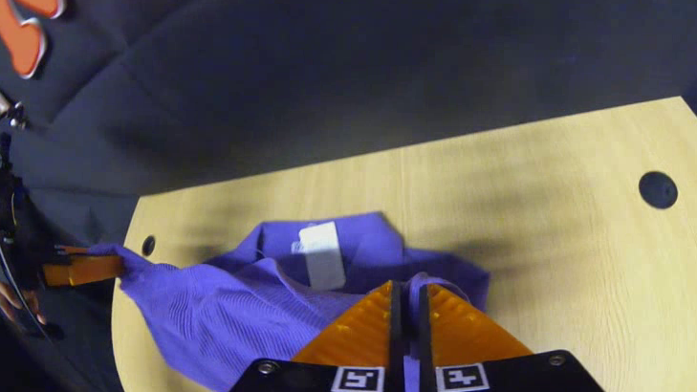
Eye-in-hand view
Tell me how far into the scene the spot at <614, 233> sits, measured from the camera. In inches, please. That's 8.6 inches.
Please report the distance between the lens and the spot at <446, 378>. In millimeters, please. Maybe 67 millimeters.
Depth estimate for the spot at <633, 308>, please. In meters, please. 0.172 meters.
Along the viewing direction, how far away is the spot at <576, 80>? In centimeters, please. I'd say 22.9 centimeters.
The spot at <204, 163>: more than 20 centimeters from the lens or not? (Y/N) Y
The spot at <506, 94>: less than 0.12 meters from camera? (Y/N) N
